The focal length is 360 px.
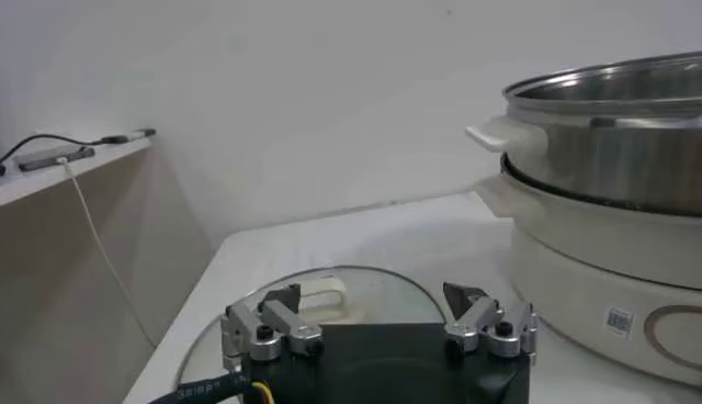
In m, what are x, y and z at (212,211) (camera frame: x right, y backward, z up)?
(-0.281, -0.711, -0.011)

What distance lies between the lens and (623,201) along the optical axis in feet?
0.804

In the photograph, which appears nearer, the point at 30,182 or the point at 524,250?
the point at 524,250

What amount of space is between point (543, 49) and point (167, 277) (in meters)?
0.851

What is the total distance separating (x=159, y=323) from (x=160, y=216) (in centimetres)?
25.6

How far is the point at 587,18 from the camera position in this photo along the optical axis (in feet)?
2.003

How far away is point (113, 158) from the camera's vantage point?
0.551 m

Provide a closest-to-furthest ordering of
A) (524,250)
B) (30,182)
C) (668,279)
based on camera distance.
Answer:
1. (668,279)
2. (524,250)
3. (30,182)

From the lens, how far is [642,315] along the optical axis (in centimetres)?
26.1

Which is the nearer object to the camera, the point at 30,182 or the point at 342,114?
the point at 30,182

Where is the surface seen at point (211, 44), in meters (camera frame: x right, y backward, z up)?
(-0.244, -0.609, 0.274)

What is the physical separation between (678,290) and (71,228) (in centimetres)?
90.2

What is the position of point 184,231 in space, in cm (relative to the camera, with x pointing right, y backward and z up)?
(-34.2, -72.3, -5.1)

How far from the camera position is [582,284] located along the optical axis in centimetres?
29.3

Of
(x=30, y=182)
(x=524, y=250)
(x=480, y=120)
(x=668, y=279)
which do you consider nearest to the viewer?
(x=668, y=279)

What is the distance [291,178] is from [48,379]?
2.473 ft

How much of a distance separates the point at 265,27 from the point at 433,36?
0.285 meters

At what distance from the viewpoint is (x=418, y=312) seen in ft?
1.338

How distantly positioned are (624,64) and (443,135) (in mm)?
299

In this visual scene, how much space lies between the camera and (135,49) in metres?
0.608

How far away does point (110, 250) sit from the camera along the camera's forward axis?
72.7 centimetres

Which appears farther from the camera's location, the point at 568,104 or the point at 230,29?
the point at 230,29

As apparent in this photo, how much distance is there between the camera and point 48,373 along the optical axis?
0.822 metres
